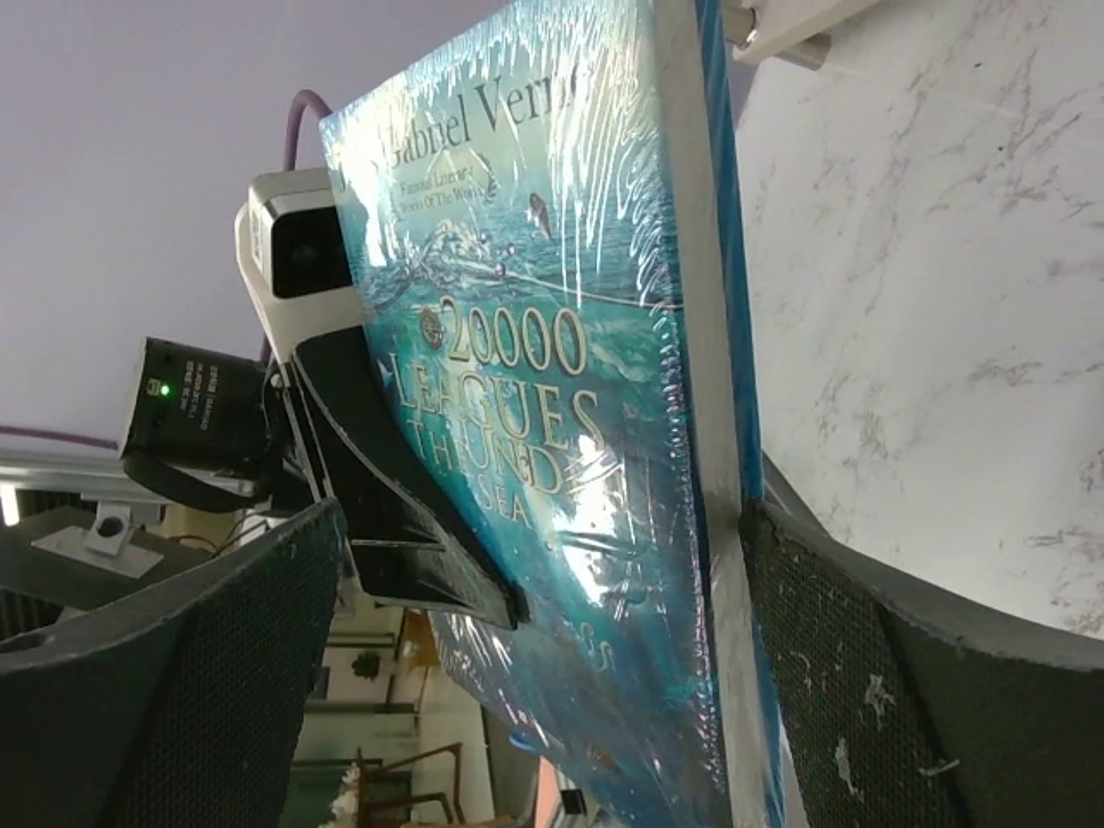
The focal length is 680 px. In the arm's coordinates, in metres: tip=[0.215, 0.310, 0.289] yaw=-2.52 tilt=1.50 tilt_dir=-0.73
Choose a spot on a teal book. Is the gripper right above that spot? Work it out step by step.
Teal book: at (535, 181)
Spot straight below the gripper: (603, 516)
Error right in the image ≈ 0.039 m, after correcting for the viewing angle (in raw pixels, the point is left of the landing spot)
Error up in the image ≈ 0.056 m
Image right, in the arm's axes = (cos(yaw), sin(yaw)) = (cos(-2.52), sin(-2.52)) = (-0.813, -0.582)
Image up, in the arm's axes = (-sin(yaw), cos(yaw)) = (0.582, -0.813)
Move = error right × image right + error up × image up = 0.039 × (-0.813, -0.582) + 0.056 × (0.582, -0.813) = (0.001, -0.068) m
Goal = tip + move = (0.215, 0.310) + (0.001, -0.068) = (0.216, 0.242) m
Distance to move = √(0.001² + (-0.068)²) = 0.068 m
Lined up (within 0.02 m)? 0.068 ≥ 0.02, so no
